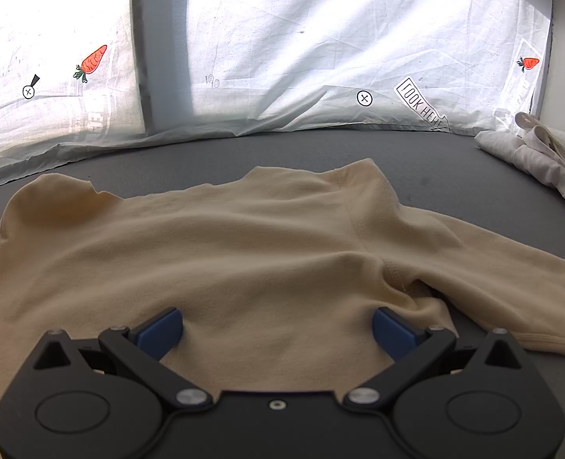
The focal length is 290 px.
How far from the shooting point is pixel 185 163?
0.327 metres

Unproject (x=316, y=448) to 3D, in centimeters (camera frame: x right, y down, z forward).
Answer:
(0.6, 3.8, 4.1)

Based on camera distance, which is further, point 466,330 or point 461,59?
point 461,59

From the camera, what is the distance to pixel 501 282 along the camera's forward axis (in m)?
0.161

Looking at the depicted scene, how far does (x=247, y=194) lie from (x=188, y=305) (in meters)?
0.128

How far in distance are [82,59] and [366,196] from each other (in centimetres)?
43.4

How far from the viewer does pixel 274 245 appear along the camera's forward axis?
0.196m

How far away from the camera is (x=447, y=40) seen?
1.288ft

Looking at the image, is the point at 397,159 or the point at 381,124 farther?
the point at 381,124

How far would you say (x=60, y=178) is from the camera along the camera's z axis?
208 millimetres

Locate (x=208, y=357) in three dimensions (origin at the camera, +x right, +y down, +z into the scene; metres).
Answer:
(-0.036, 0.062, 0.130)

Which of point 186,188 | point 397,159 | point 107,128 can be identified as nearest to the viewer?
point 186,188

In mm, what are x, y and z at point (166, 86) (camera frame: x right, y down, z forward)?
(-164, -205, 359)

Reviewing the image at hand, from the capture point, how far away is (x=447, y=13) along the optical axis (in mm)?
354

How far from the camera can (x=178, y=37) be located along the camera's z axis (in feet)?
1.063

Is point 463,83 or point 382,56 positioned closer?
point 382,56

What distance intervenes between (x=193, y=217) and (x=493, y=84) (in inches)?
25.18

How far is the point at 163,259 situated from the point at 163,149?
0.237 m

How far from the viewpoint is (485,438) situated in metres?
0.034

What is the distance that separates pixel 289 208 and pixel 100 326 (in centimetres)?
16.1

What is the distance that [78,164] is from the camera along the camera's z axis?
35.2 centimetres

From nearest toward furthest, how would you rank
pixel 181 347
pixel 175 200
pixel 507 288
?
pixel 181 347
pixel 507 288
pixel 175 200

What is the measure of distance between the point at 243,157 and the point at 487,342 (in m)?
0.313
